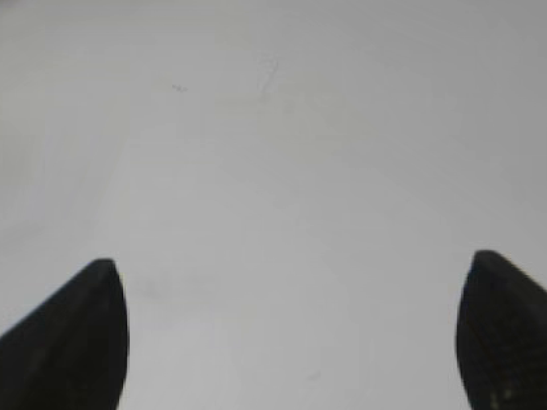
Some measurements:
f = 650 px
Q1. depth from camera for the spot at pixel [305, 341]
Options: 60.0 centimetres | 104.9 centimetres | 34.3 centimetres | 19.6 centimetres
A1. 34.3 centimetres

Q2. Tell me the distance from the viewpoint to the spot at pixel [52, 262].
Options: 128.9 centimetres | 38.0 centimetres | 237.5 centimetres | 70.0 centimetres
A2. 38.0 centimetres

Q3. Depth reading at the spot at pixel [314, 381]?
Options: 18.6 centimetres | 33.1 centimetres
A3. 33.1 centimetres

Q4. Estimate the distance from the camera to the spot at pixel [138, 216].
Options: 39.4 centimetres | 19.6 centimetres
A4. 39.4 centimetres

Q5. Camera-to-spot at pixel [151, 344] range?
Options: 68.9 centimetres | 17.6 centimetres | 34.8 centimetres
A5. 34.8 centimetres

